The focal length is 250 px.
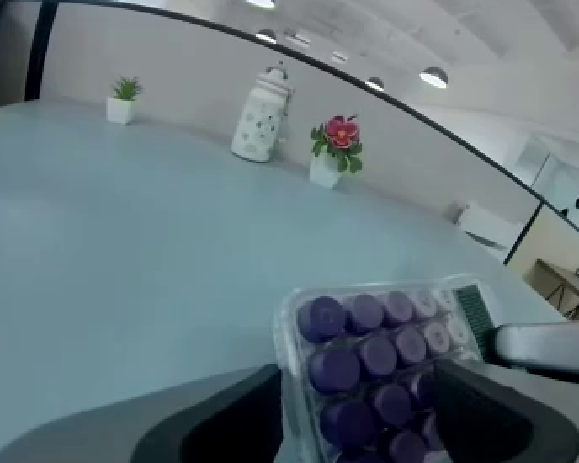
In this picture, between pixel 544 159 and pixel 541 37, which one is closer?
pixel 541 37

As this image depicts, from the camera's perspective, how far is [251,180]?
0.41m

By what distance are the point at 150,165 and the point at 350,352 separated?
0.35 m

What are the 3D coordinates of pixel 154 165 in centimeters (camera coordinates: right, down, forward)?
(-18.4, -8.7, 33.6)

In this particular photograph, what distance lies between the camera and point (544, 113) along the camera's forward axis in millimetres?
2513

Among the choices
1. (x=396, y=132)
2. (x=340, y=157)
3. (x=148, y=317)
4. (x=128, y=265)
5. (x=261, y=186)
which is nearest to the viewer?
(x=148, y=317)

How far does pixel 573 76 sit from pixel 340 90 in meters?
4.73

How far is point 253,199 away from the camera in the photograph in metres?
0.34

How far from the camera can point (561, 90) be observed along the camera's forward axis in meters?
2.20

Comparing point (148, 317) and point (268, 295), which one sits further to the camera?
point (268, 295)

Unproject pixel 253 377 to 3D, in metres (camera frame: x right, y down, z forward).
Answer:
(-0.016, 0.056, 0.093)

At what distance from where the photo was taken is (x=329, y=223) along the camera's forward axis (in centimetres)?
35.5

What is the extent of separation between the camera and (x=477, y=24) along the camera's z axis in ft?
8.82

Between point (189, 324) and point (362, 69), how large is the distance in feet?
20.95

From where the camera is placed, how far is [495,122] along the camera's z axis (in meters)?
3.38

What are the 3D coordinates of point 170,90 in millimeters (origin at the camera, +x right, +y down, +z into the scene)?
(-282, -316, 544)

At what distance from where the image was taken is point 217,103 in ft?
1.86

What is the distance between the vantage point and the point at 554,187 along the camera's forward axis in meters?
3.29

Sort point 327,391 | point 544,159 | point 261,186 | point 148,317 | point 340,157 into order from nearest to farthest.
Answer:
point 327,391 → point 148,317 → point 261,186 → point 340,157 → point 544,159

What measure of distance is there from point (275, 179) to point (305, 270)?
24.9cm

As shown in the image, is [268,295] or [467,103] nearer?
[268,295]

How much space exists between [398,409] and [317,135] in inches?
17.83

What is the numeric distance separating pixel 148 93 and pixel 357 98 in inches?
19.37
